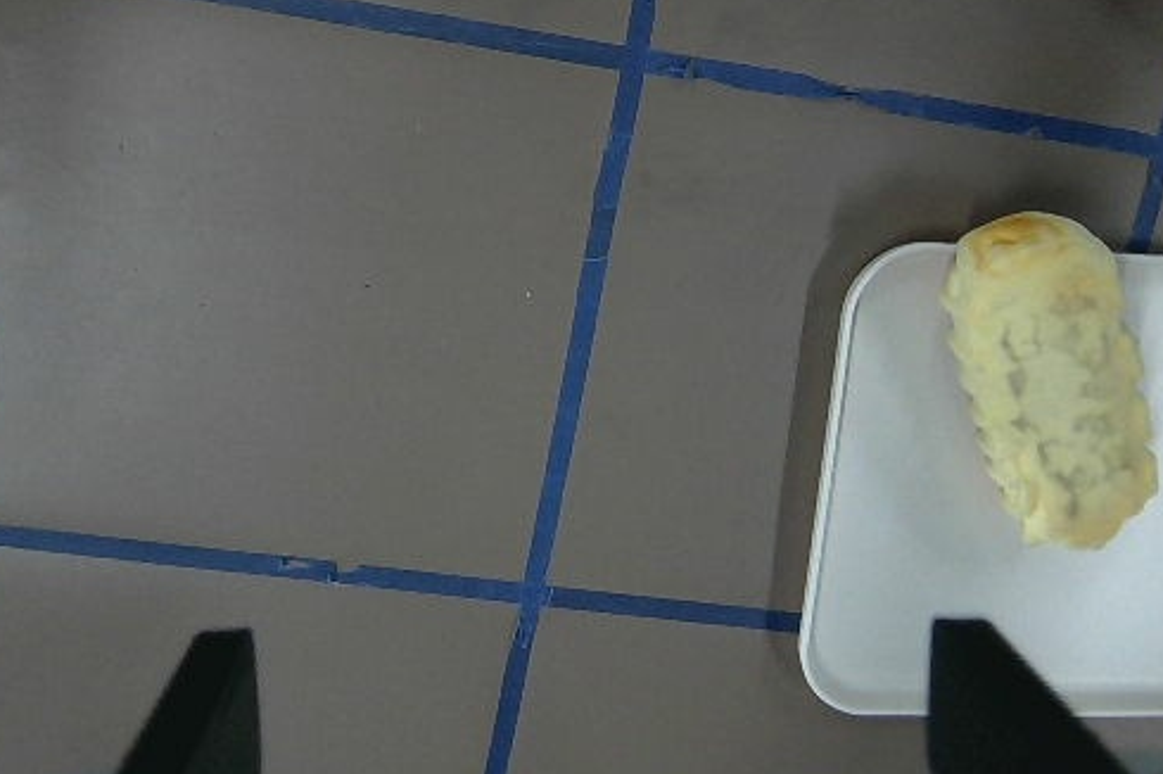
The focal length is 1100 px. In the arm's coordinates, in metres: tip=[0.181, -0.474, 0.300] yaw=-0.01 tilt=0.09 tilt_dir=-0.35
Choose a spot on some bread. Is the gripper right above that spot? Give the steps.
Bread: pixel (1050, 362)
Going straight down, the gripper lands at: (471, 287)
Gap right in the image ≈ 0.226 m
Gap up in the image ≈ -0.030 m
Image right, in the arm's axes = (cos(yaw), sin(yaw)) = (cos(-0.01), sin(-0.01)) = (1.000, -0.010)
Image up, in the arm's axes = (-sin(yaw), cos(yaw)) = (0.010, 1.000)
Move = gap right · image right + gap up · image up = 0.226 · (1.000, -0.010) + (-0.030) · (0.010, 1.000) = (0.226, -0.032) m
Goal = tip + move = (0.181, -0.474) + (0.226, -0.032) = (0.407, -0.506) m
Distance to move = √(0.226² + (-0.032)²) = 0.228 m
Lined up (within 0.02 m)? 0.228 ≥ 0.02, so no
